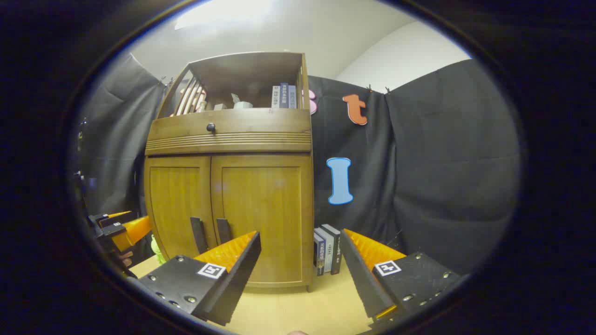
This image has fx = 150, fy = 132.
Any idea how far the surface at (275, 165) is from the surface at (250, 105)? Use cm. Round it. 32 centimeters
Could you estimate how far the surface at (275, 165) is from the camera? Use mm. 370 millimeters
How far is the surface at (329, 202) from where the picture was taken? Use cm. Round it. 85 centimeters
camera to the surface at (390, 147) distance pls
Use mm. 899 millimeters
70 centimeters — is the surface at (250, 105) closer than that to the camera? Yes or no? yes
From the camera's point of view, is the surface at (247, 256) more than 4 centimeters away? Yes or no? yes
